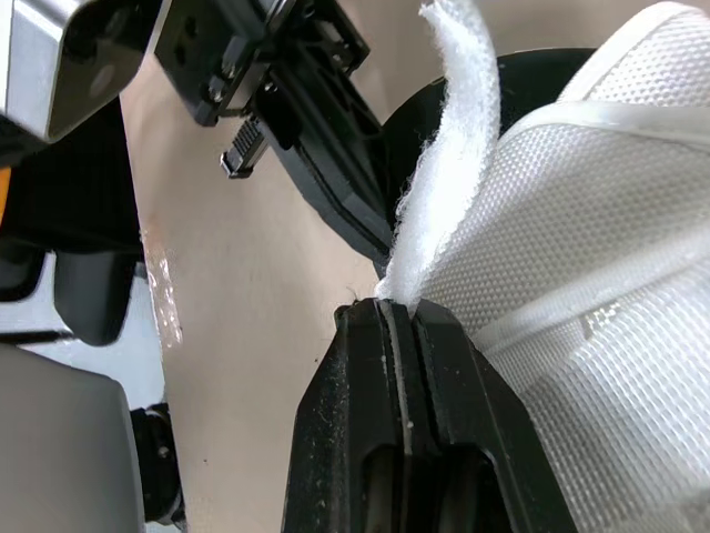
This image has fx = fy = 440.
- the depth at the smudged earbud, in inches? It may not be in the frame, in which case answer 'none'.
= none
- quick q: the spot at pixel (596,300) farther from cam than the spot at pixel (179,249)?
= no
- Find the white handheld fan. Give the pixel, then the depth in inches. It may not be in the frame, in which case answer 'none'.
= none
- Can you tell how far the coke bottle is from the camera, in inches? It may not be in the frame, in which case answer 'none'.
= none
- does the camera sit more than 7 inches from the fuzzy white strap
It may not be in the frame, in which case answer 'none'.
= no
